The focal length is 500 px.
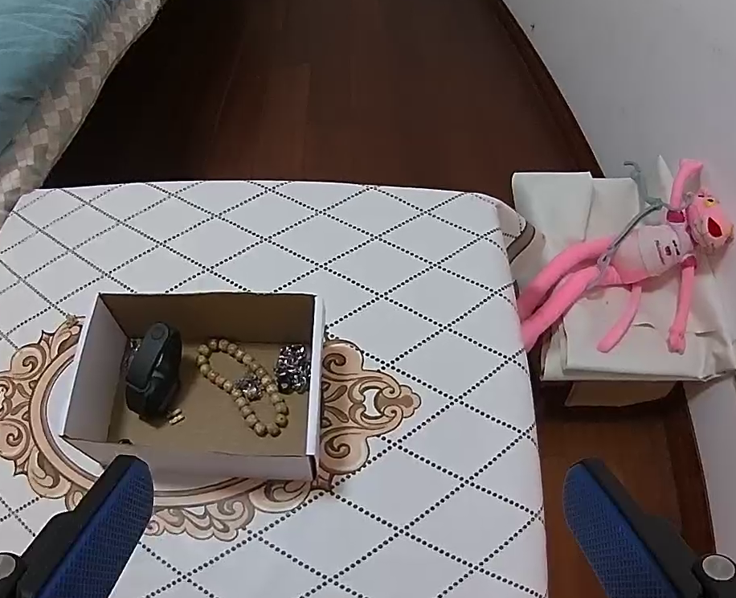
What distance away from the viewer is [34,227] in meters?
0.46

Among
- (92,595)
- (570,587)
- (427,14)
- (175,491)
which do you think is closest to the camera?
(92,595)

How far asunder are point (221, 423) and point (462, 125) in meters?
1.15

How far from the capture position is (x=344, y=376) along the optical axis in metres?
0.39

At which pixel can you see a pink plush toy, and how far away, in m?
(642,264), 0.740 m

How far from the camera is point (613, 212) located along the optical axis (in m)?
0.83

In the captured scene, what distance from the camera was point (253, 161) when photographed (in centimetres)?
115.8

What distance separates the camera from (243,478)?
0.34 m

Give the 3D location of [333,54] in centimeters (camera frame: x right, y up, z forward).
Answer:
(-10.9, 79.0, 146.1)

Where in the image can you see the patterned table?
(401,537)

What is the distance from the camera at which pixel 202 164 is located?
1.15m

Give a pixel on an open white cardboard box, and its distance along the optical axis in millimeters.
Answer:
[191,456], 293 millimeters

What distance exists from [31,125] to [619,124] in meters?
1.16

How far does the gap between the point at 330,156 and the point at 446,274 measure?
0.81m

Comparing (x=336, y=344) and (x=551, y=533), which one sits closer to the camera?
(x=336, y=344)

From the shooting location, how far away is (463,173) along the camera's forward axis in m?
1.18

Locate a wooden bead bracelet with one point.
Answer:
(247,384)

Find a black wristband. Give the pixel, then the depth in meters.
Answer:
(151,368), 0.329 meters

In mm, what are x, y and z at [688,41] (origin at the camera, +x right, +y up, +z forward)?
(602, 490, 696)

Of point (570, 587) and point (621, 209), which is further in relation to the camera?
point (621, 209)

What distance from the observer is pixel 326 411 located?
1.230 feet

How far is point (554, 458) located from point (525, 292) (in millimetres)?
300
